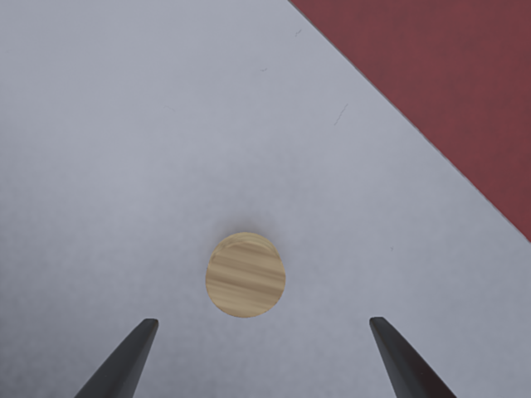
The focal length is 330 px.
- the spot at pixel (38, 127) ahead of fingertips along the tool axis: 3.7 inches
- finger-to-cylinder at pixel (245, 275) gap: 2.5 inches
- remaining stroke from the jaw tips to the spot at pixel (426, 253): 3.7 inches
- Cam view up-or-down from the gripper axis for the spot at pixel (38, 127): up
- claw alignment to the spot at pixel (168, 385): left by 2.8 inches; down by 4.3 inches
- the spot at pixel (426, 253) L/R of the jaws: right
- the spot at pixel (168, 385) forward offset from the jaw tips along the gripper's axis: 2.5 inches
